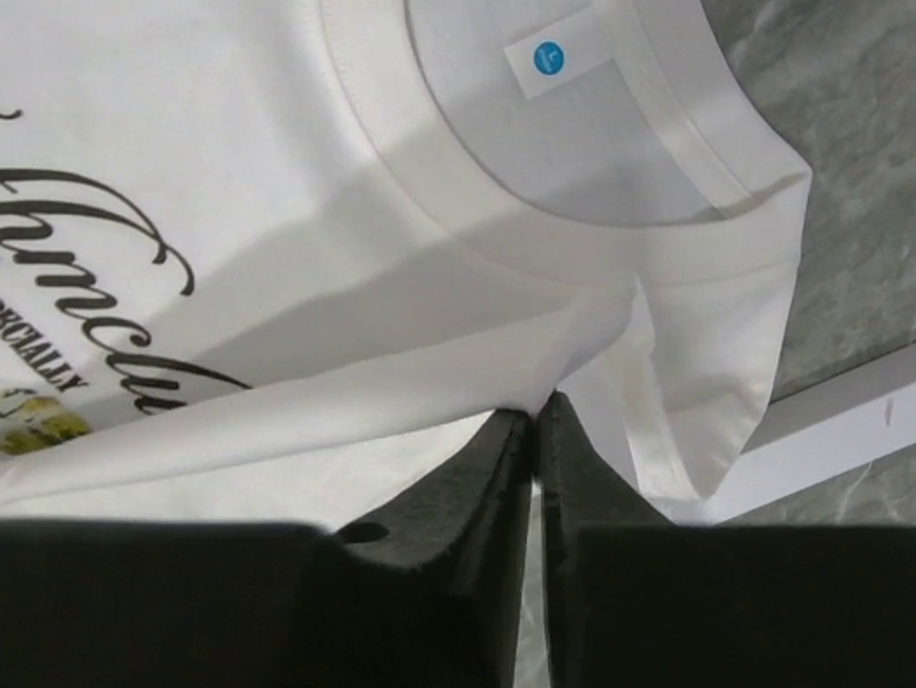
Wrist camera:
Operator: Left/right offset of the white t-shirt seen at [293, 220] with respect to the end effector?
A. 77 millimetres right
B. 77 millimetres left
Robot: B
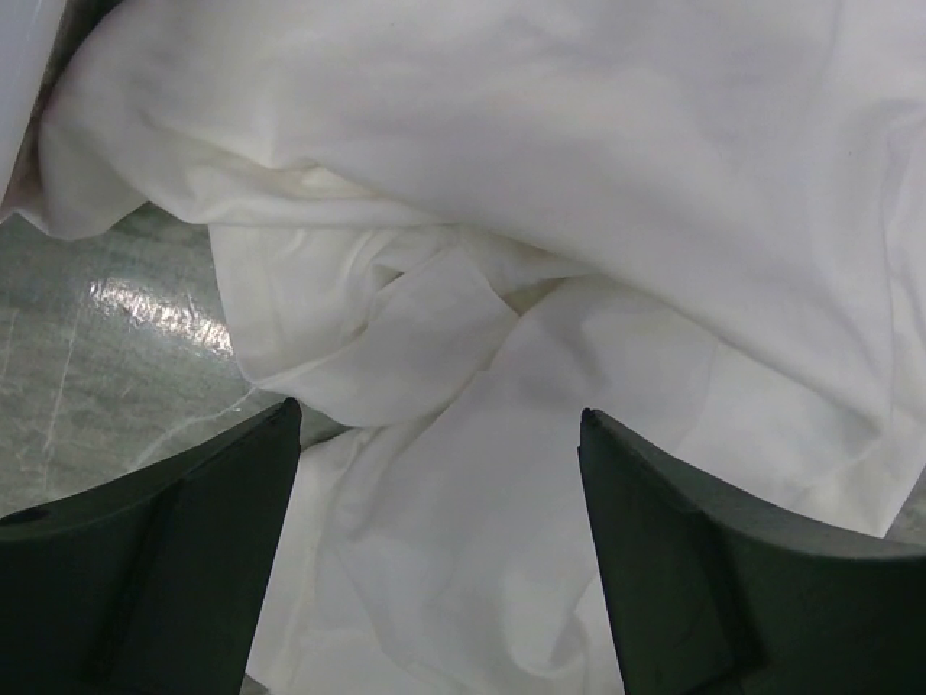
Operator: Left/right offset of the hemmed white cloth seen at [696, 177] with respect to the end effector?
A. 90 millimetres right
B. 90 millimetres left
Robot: A
